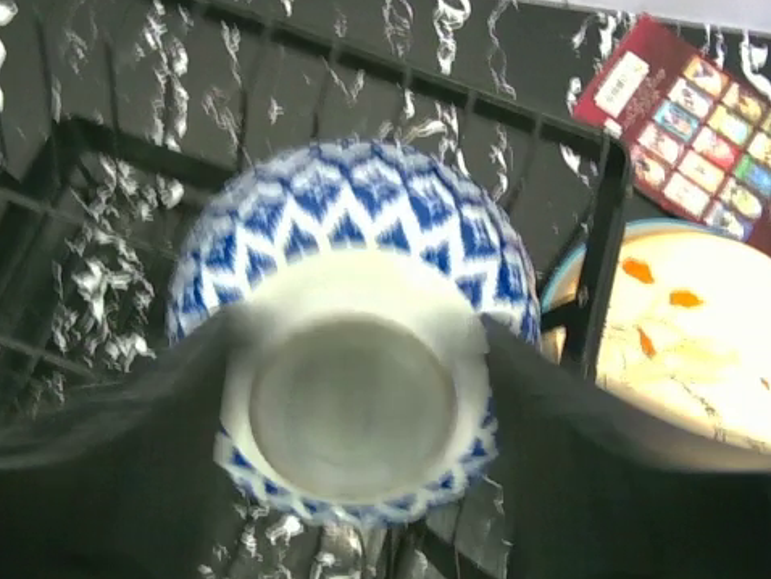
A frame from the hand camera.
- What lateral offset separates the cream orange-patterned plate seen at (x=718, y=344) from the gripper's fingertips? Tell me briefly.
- 245mm to the right.
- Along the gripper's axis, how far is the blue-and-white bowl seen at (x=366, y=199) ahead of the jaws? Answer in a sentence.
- The blue-and-white bowl is 29mm ahead.
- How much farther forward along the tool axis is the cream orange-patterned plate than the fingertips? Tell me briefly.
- Estimated 139mm.
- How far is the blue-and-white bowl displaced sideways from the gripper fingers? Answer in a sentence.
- It's 3mm to the right.
